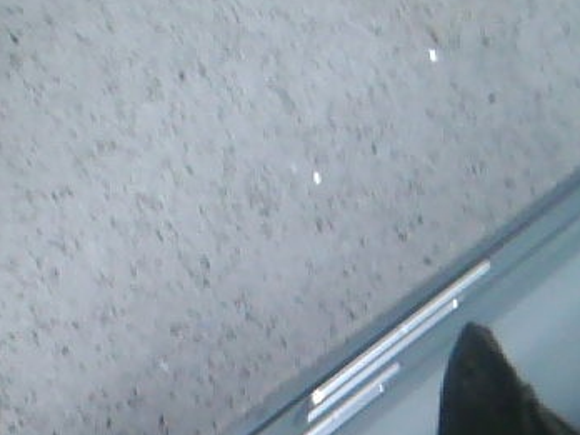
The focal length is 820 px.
(1) Estimate, in the real 3D scene, the distance from the point at (x=242, y=295) to the point at (x=472, y=149). No need to be exact. Write numbers in words.
Solution: four inches
(2) Guess how far the point at (x=242, y=295) is from the lens. No need to be exact. Write numbers in words.
Solution: ten inches
(3) How far does the point at (x=407, y=165) lie from the point of view of this shot? No need to be exact. Write numbers in words.
Solution: twelve inches
